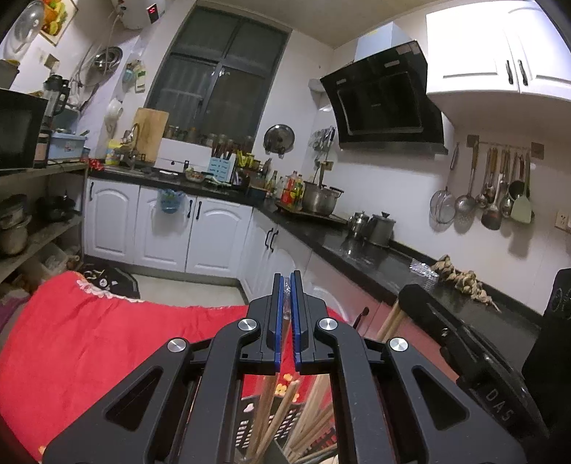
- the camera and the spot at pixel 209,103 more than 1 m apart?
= Yep.
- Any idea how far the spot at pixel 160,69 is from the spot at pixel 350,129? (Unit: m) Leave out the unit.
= 1.84
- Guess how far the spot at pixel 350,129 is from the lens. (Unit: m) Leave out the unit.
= 1.43
